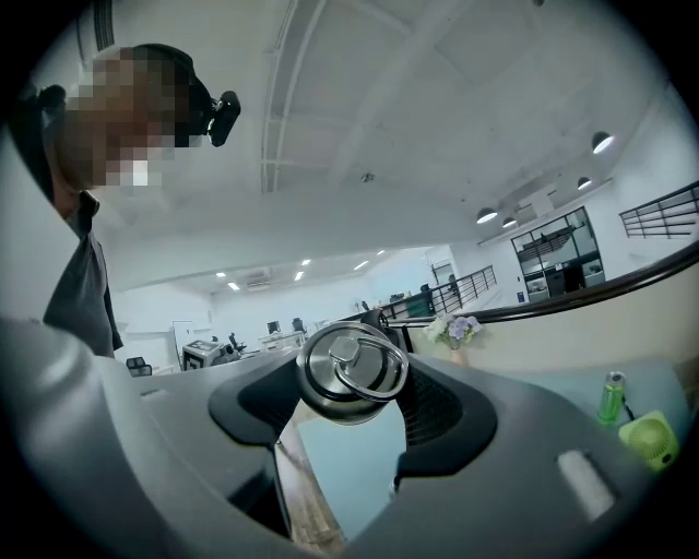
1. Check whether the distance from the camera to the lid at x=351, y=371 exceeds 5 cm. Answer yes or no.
Yes.
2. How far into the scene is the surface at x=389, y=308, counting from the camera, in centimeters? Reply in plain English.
Looking through the camera, the surface at x=389, y=308 is about 324.5 cm away.
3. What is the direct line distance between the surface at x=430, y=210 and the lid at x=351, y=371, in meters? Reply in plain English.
Measured in 3D, the distance from the surface at x=430, y=210 to the lid at x=351, y=371 is 4.801 m.
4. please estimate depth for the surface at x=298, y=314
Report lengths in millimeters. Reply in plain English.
From the lens, the surface at x=298, y=314 is about 5499 mm away.
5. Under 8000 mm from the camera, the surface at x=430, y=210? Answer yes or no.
Yes.
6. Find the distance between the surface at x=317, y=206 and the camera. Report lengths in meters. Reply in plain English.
The surface at x=317, y=206 has a depth from the camera of 2.823 m.
